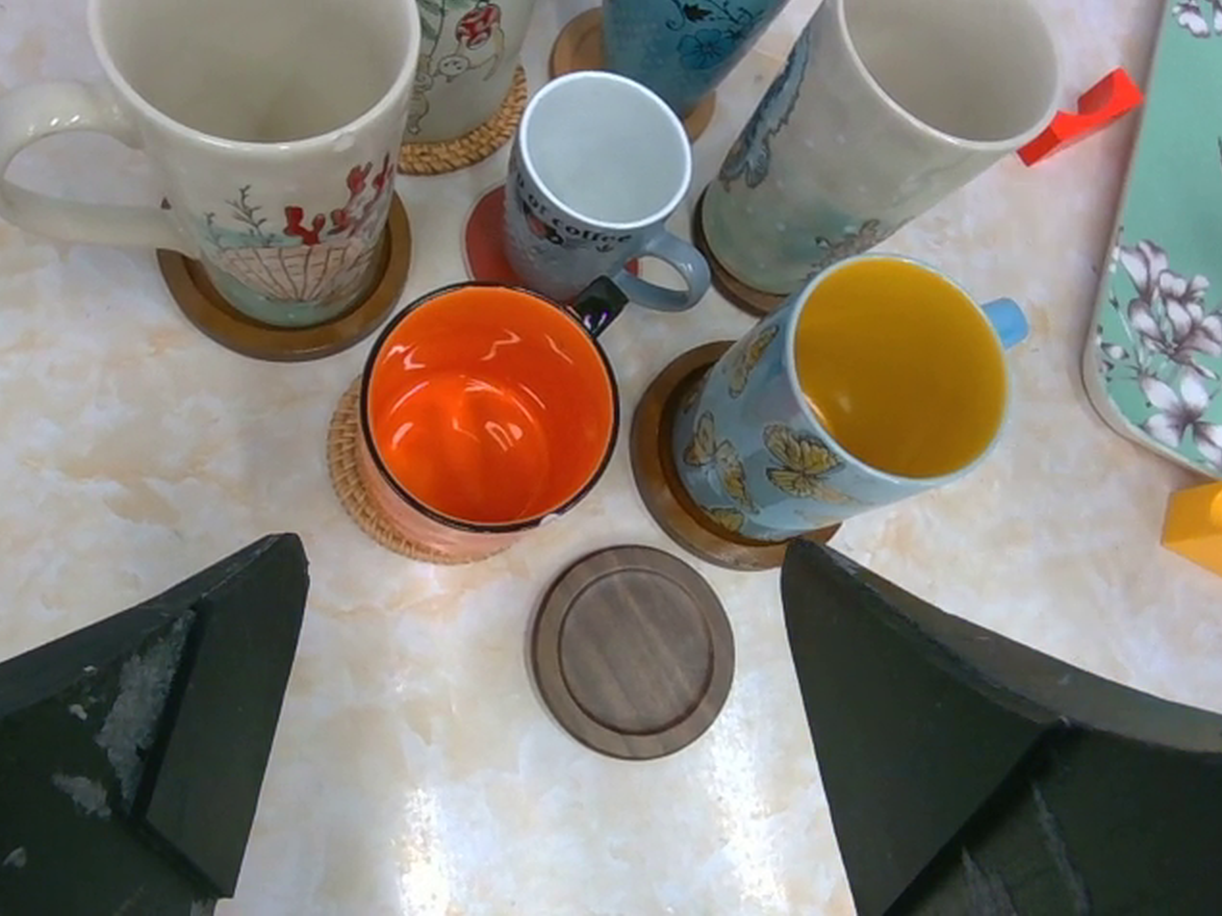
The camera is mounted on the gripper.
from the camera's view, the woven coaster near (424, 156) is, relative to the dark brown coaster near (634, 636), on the left.
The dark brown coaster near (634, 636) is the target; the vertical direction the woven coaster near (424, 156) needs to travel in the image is down.
